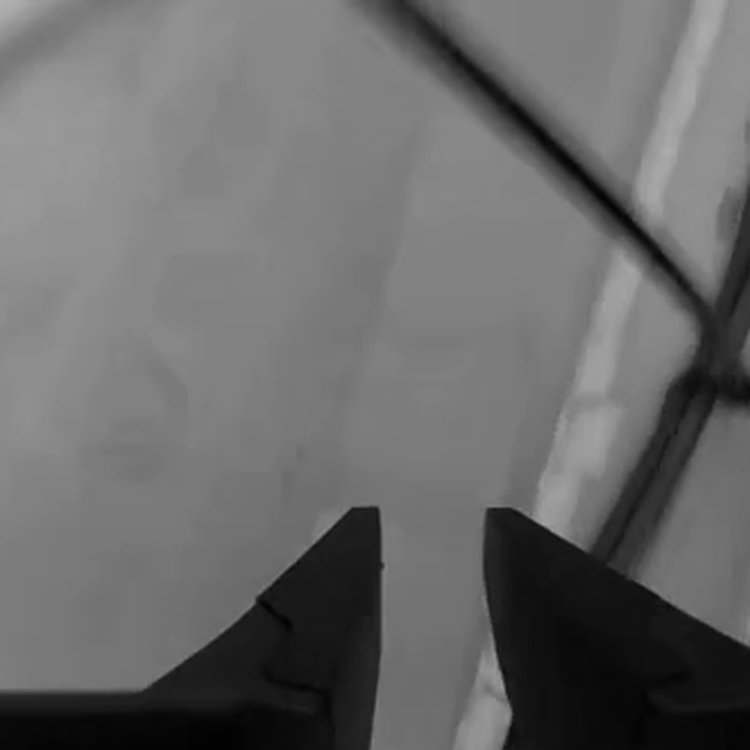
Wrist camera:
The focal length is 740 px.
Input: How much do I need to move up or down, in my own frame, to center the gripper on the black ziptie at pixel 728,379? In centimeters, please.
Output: 0.5 up
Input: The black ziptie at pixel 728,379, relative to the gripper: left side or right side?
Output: right
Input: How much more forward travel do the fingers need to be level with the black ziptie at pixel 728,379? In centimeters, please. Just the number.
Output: 6.6
